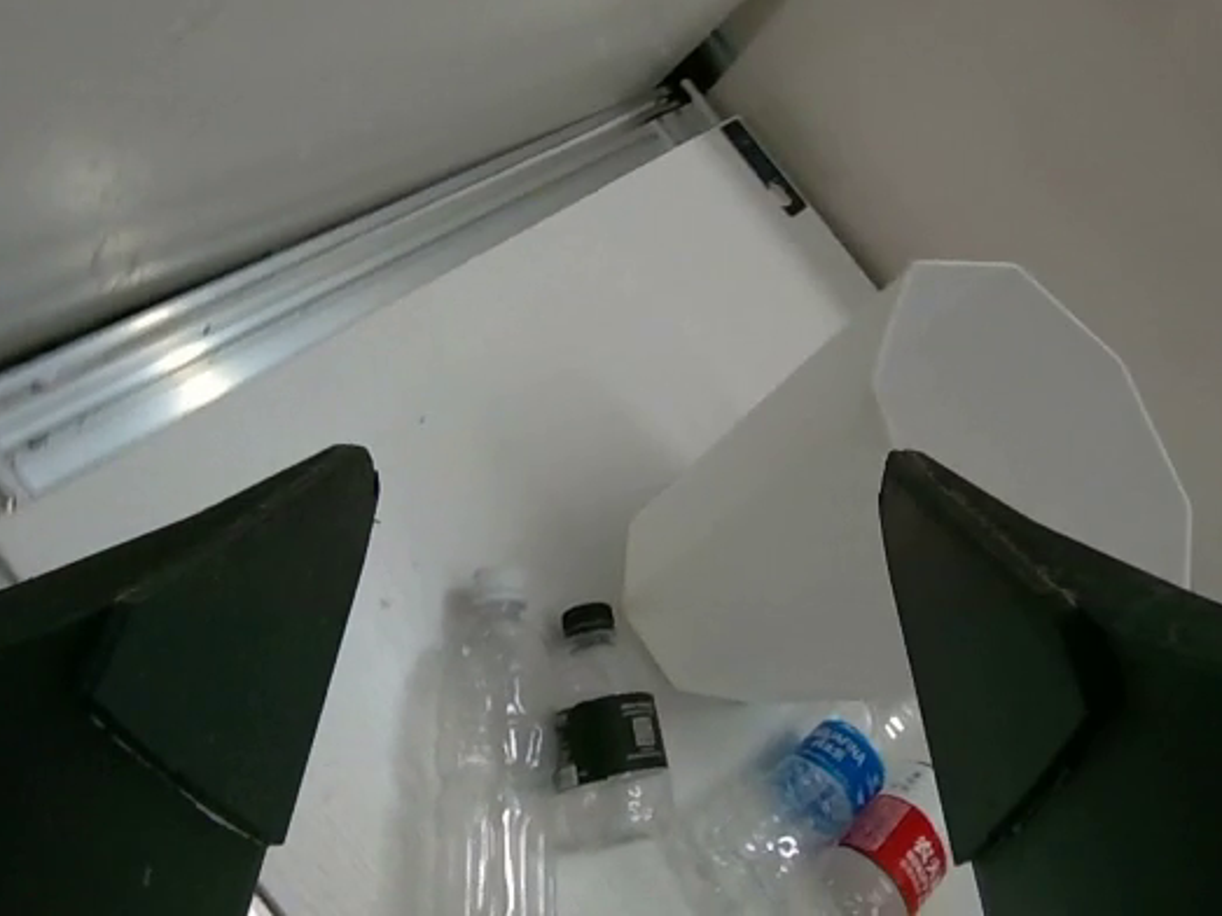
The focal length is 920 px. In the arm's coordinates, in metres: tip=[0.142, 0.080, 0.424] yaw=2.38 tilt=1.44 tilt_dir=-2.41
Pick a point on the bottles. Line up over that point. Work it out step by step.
Bottles: pixel (606, 732)
Going straight down, the gripper lands at: (211, 753)
Gap right in the image ≈ 0.193 m
Gap up in the image ≈ 0.019 m
Image right, in the arm's axes = (cos(yaw), sin(yaw)) = (cos(2.38), sin(2.38)) = (-0.724, 0.690)
Image up, in the arm's axes = (-sin(yaw), cos(yaw)) = (-0.690, -0.724)
Move = gap right × image right + gap up × image up = 0.193 × (-0.724, 0.690) + 0.019 × (-0.690, -0.724) = (-0.153, 0.119) m
Target = tip + move = (0.142, 0.080) + (-0.153, 0.119) = (-0.011, 0.199) m
Distance to move = √((-0.153)² + 0.119²) = 0.194 m
Lined up before moving (within 0.02 m)? 0.194 ≥ 0.02, so no
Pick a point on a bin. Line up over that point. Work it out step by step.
Bin: pixel (931, 426)
Going straight down, the gripper lands at: (211, 753)
Gap right in the image ≈ 0.323 m
Gap up in the image ≈ 0.182 m
Image right, in the arm's axes = (cos(yaw), sin(yaw)) = (cos(2.38), sin(2.38)) = (-0.724, 0.690)
Image up, in the arm's axes = (-sin(yaw), cos(yaw)) = (-0.690, -0.724)
Move = gap right × image right + gap up × image up = 0.323 × (-0.724, 0.690) + 0.182 × (-0.690, -0.724) = (-0.359, 0.091) m
Target = tip + move = (0.142, 0.080) + (-0.359, 0.091) = (-0.217, 0.171) m
Distance to move = √((-0.359)² + 0.091²) = 0.370 m
Lined up before moving (within 0.02 m)? 0.370 ≥ 0.02, so no
